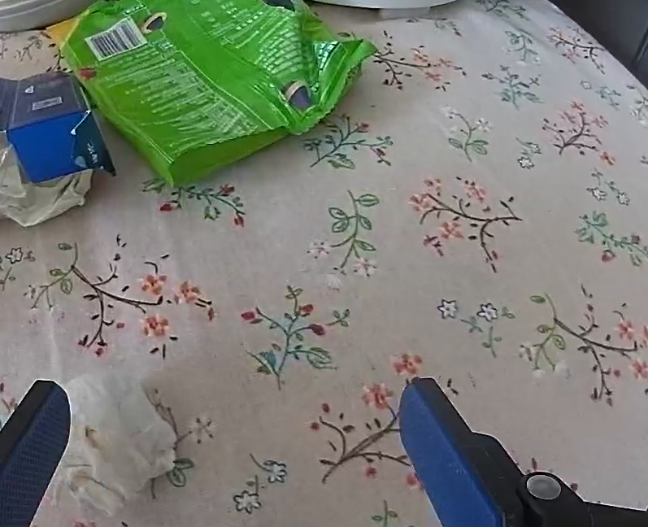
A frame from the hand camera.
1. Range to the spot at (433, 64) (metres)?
0.295 metres.
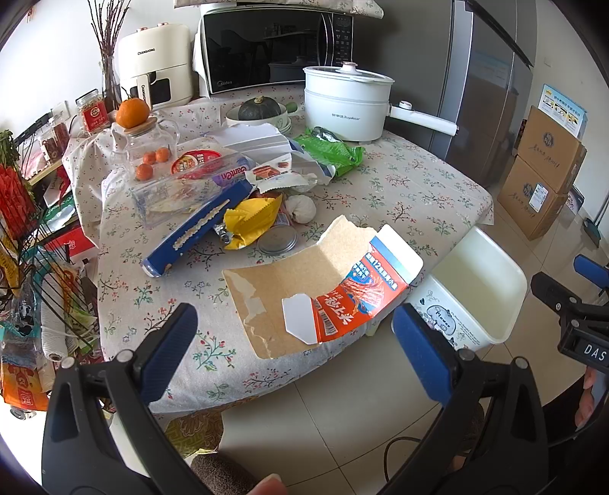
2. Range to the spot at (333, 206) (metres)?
0.375 metres.
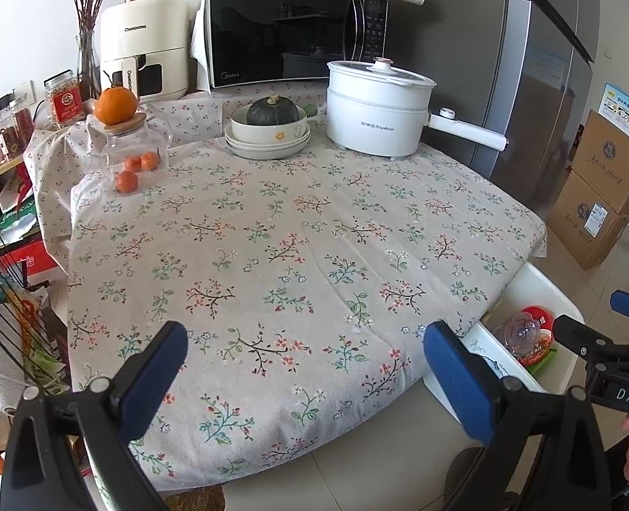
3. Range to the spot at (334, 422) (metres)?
0.228 metres.
